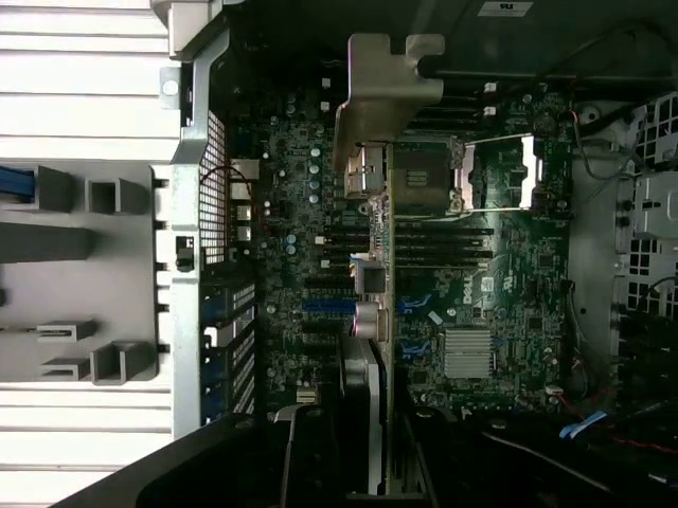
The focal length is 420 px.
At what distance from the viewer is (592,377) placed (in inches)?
15.29

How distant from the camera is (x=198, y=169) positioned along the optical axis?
22.8 centimetres

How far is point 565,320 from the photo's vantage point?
38.6 cm

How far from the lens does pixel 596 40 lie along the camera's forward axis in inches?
11.58

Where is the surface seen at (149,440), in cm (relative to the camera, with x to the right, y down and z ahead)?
(-18.4, 17.9, 40.6)

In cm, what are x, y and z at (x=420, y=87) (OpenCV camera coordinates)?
(2.1, -4.4, 10.6)

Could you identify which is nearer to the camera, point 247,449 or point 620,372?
point 247,449

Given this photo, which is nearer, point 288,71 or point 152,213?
point 288,71

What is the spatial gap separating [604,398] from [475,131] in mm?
276

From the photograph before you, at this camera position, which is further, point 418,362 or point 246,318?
point 418,362

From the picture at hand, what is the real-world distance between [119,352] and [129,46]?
29.1cm

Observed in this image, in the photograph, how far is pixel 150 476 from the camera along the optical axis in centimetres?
7.6

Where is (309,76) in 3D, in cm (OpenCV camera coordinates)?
(-2.5, -16.3, 37.1)

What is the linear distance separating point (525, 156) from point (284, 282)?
0.755 ft

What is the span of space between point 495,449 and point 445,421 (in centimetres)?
1.3

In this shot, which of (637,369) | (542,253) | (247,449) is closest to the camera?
(247,449)

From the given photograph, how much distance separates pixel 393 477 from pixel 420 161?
30.1 centimetres

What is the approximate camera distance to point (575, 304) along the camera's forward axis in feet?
1.313

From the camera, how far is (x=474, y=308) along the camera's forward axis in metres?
0.383

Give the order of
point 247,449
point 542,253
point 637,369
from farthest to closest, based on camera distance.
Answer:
point 542,253, point 637,369, point 247,449

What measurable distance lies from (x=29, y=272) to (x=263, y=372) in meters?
0.245

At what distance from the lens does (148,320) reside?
39.9 cm

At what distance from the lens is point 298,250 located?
379mm
